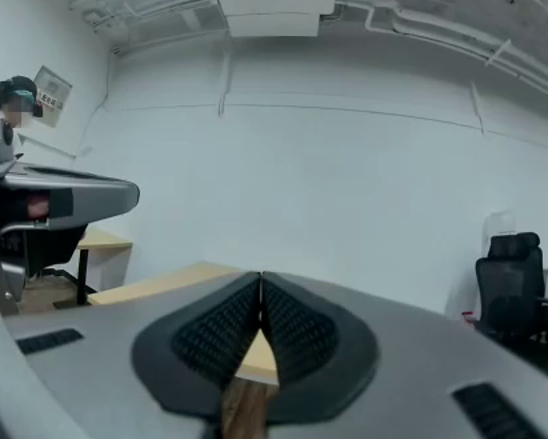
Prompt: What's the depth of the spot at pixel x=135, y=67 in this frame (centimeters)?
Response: I'd estimate 162.9 cm.

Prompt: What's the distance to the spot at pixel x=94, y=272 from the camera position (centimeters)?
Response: I'd estimate 156.3 cm.

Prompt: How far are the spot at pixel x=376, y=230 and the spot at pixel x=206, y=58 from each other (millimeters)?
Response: Around 2194 mm, point to point.

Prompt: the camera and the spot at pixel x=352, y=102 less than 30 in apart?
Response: no

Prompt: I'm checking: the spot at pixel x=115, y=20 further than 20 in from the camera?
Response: yes

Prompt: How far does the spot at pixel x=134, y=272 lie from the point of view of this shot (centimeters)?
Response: Somewhere near 151.6 cm.

